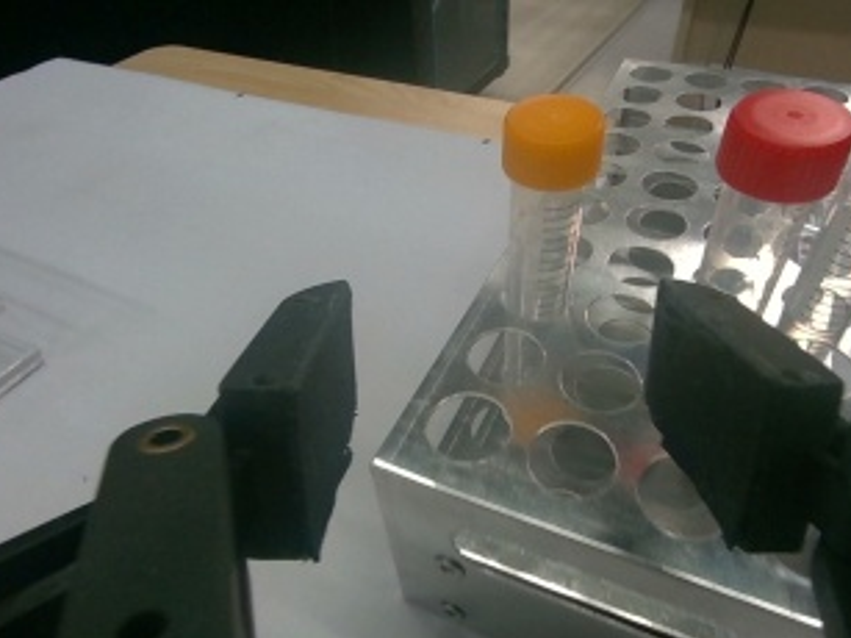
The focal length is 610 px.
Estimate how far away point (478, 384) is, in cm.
14.4
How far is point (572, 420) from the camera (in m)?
0.136
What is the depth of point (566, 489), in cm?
12.3
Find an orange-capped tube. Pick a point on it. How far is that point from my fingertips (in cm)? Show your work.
Where the fingertips would meet: at (507, 368), depth ≈ 11.2 cm
Orange-capped tube: at (555, 126), depth ≈ 12.1 cm
Ahead = object depth − fingertip depth = 12.1 − 11.2 = 0.9 cm
Right of the fingertips ≈ 1.0 cm
Down from the fingertips ≈ -4.8 cm
Straight-line distance = √(ahead² + right² + down²) = √(0.9² + 1.0² + (-4.8)²) = 5.0 cm
